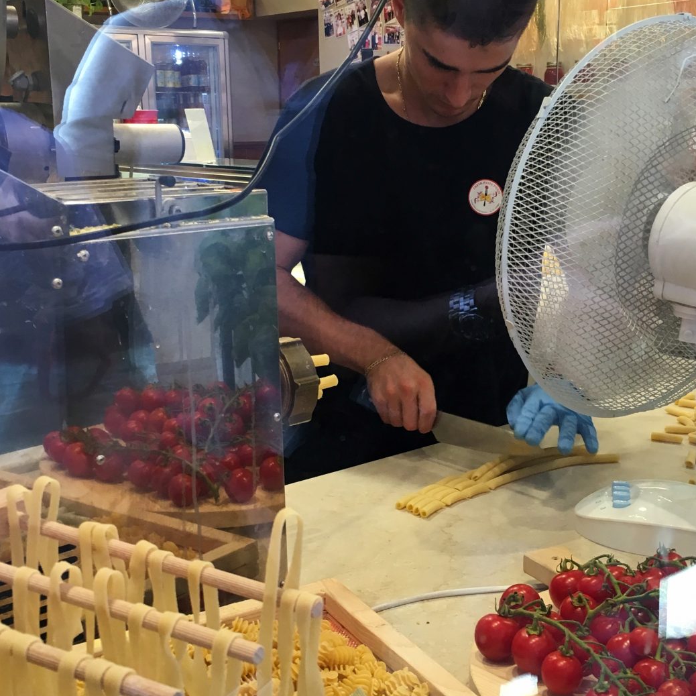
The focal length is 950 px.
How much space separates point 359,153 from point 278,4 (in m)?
0.27

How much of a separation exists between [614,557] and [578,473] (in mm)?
259

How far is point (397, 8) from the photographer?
1.26m

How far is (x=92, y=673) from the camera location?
19.3 inches

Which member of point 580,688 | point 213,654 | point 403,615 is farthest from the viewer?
point 403,615

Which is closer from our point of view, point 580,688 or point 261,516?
point 580,688

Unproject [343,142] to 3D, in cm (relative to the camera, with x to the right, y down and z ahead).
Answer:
(-1, -28, 133)

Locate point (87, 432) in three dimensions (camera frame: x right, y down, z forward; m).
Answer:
(-0.24, 0.08, 0.88)

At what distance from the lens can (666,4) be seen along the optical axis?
5.59 ft

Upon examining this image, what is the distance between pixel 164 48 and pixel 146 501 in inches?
19.5

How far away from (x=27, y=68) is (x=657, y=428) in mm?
999

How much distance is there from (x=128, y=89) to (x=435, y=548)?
2.00 ft

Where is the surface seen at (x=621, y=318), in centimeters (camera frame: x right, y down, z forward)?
(30, -3, 103)

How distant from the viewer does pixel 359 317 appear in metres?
1.47

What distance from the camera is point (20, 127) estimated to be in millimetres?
910

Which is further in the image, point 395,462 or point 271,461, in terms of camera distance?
point 395,462

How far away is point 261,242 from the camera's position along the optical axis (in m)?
0.96

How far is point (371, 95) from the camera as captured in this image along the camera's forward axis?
133 centimetres

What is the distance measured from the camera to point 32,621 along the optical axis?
2.01 ft

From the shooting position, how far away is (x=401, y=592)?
1.01 metres

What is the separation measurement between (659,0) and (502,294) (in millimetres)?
940

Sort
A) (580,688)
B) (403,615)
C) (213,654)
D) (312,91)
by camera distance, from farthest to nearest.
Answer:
(312,91) > (403,615) > (580,688) > (213,654)

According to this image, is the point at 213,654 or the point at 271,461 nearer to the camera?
the point at 213,654
